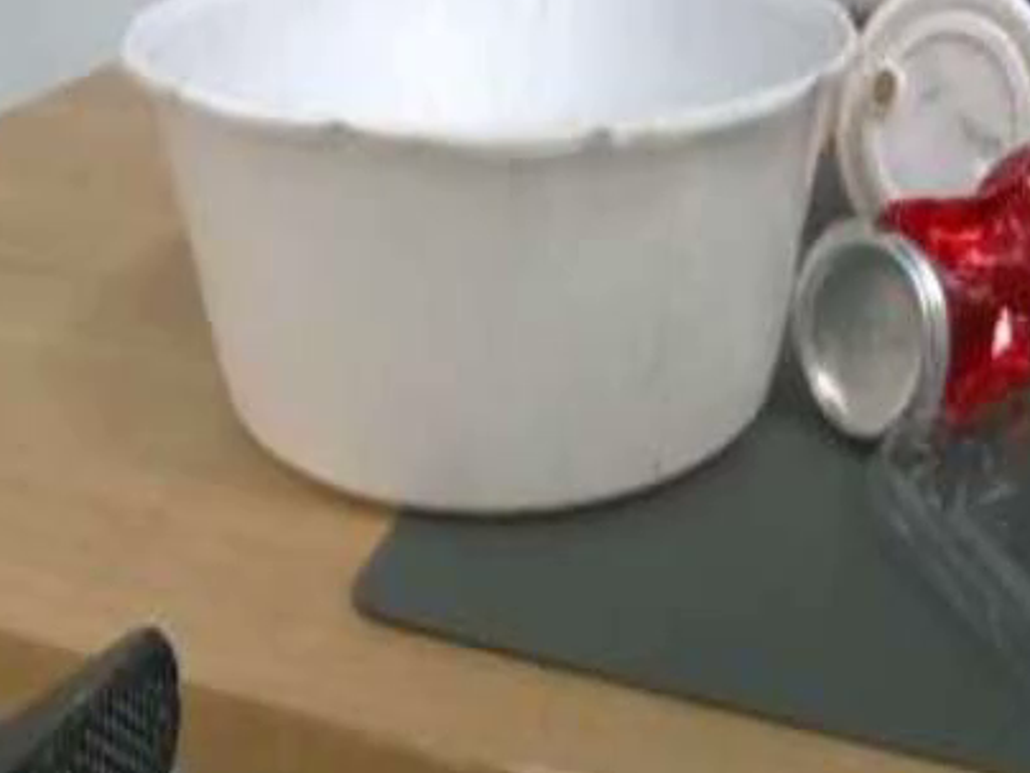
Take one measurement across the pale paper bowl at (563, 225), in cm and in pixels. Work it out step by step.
Real size ≈ 17.8 cm
Opposite edges: (184, 225), (804, 225)
Apparent size = 804 - 184 = 620 px
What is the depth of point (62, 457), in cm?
39.1
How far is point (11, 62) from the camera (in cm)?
106.1
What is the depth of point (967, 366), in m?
0.378
